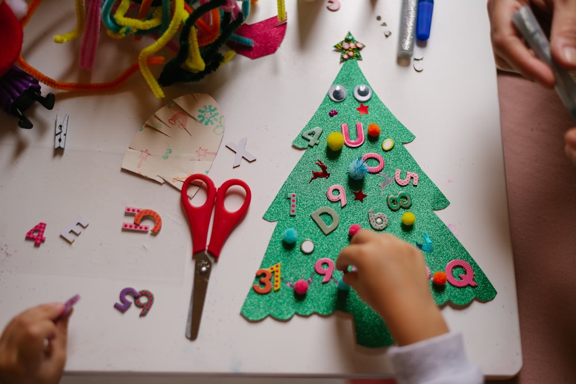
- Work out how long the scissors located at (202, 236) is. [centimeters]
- 13.1 centimetres
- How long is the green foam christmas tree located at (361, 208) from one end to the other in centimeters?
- 24.6 centimetres
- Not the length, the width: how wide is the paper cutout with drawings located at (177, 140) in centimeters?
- 6.7 centimetres
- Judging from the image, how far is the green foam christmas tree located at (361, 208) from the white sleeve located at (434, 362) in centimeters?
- 14.1 centimetres
